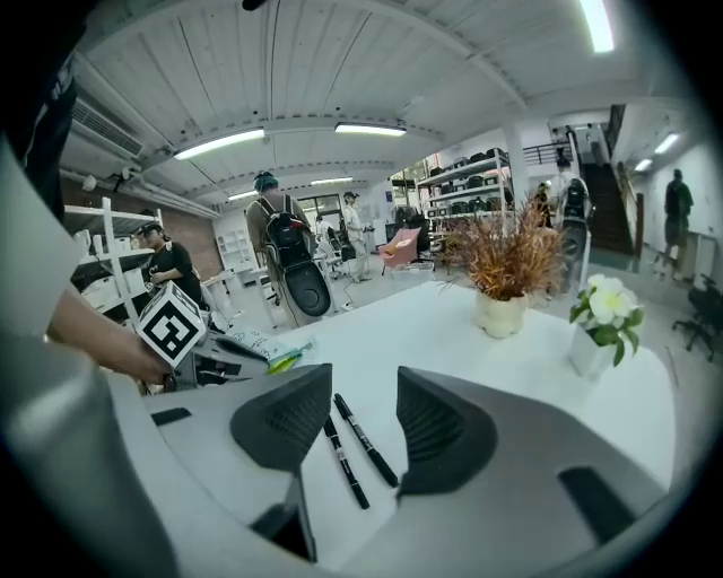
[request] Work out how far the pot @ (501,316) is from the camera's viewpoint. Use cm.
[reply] 26.9 centimeters.
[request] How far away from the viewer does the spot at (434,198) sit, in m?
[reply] 3.229 meters.
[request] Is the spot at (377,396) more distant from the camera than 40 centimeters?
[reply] No.
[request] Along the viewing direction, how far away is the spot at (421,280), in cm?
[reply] 245.0 centimeters.
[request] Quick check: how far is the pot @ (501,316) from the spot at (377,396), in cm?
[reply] 26.2 centimeters.
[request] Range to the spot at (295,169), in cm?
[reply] 359.1 centimeters.
